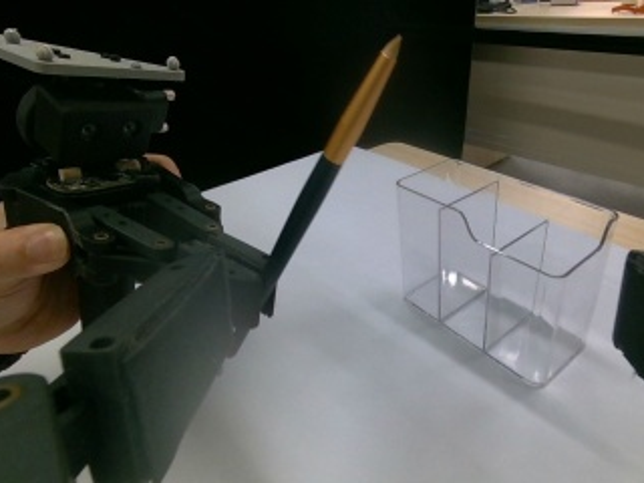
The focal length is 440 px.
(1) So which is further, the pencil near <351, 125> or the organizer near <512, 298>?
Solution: the organizer
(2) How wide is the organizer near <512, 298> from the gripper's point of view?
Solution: 13.1 centimeters
